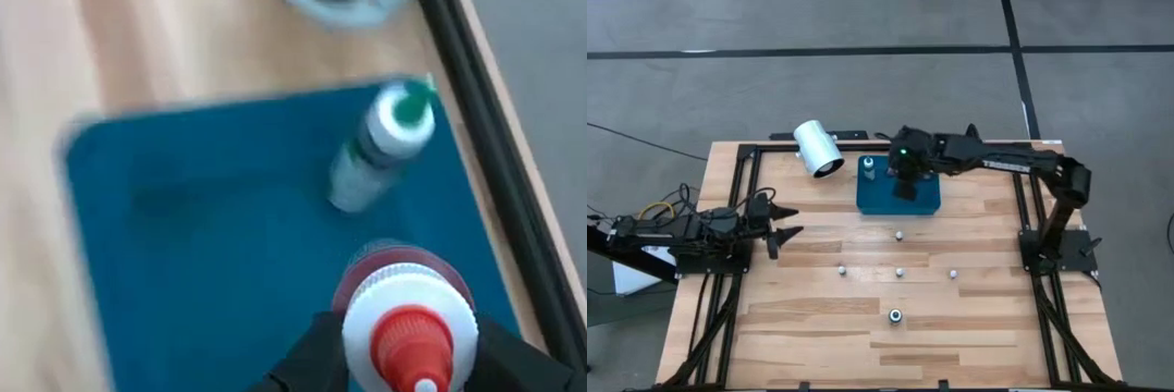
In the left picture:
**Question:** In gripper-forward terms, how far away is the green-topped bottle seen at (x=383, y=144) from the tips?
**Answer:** 13.5 cm

